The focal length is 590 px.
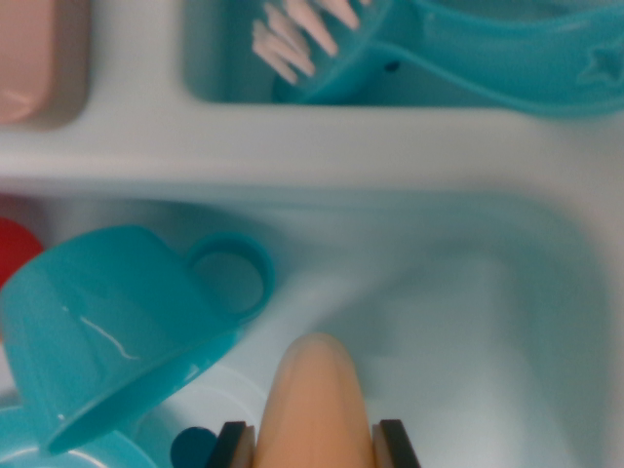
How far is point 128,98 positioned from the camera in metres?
0.125

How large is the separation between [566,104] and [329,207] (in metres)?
0.076

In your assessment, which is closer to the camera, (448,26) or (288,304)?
(448,26)

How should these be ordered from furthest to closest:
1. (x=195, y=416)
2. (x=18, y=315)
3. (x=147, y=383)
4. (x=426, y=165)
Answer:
(x=195, y=416) → (x=147, y=383) → (x=18, y=315) → (x=426, y=165)

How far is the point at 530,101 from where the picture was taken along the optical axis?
120 mm

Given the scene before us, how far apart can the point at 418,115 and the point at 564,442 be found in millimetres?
88

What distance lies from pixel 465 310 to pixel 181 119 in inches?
4.16

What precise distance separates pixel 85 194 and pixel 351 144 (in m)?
0.089

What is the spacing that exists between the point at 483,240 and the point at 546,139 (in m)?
0.061

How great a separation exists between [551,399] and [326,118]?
0.310 feet

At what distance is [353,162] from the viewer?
4.89 inches

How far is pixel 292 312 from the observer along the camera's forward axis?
0.617ft

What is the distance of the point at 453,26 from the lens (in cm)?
13.0

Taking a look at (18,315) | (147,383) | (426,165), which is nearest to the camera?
(426,165)

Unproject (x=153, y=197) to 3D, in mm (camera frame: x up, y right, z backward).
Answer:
(13, -47, -174)

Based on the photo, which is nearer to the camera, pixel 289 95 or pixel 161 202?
pixel 289 95

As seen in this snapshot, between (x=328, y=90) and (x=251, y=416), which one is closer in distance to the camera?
(x=328, y=90)

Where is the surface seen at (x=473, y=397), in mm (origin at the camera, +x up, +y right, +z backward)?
(-49, 49, -186)

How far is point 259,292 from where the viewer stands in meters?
0.184

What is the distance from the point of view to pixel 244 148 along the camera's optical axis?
0.411 ft

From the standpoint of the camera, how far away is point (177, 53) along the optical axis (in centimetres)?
12.6

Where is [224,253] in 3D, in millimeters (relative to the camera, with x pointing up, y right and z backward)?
(-4, -28, -182)

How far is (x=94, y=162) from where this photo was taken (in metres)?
0.127
